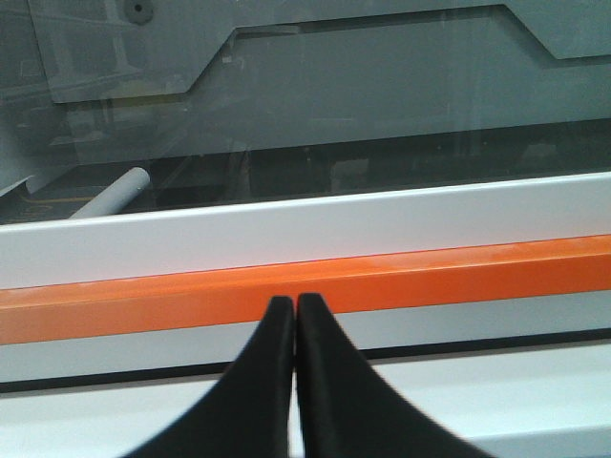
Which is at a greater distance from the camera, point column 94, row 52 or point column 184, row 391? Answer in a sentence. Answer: Point column 94, row 52 is the farther one.
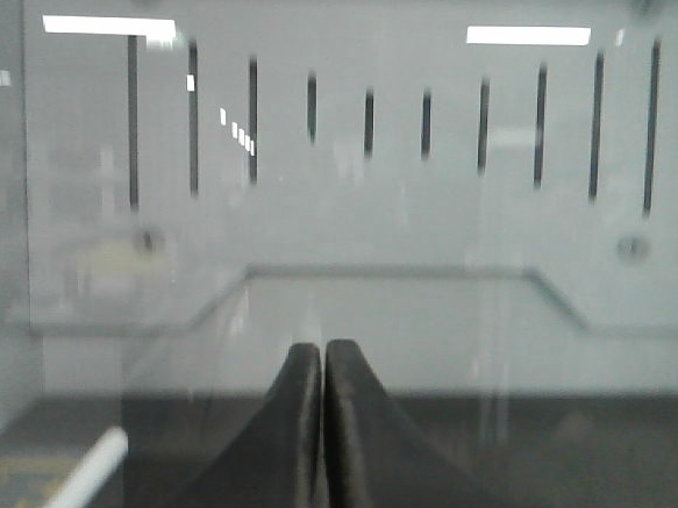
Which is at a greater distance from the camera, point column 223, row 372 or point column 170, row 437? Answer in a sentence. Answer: Point column 223, row 372 is the farther one.
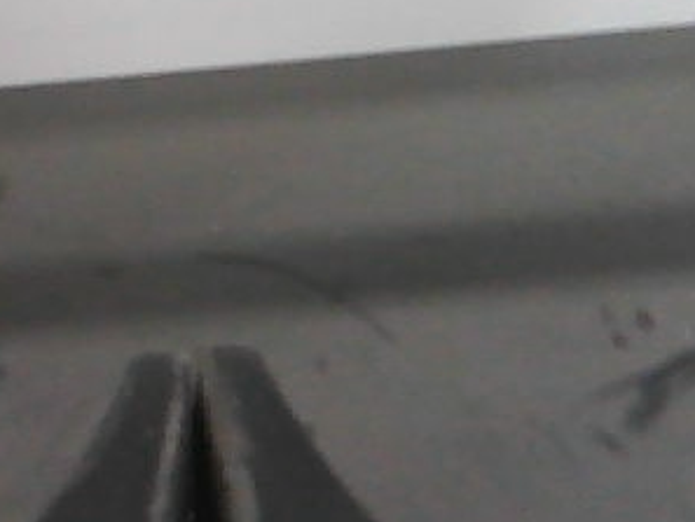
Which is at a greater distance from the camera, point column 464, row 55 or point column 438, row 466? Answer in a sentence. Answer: Point column 464, row 55 is the farther one.
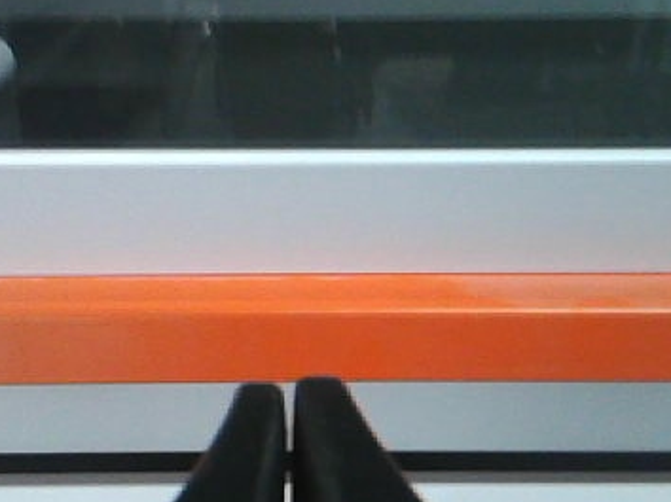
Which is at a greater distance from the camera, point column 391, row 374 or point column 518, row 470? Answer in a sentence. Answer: Point column 518, row 470 is the farther one.
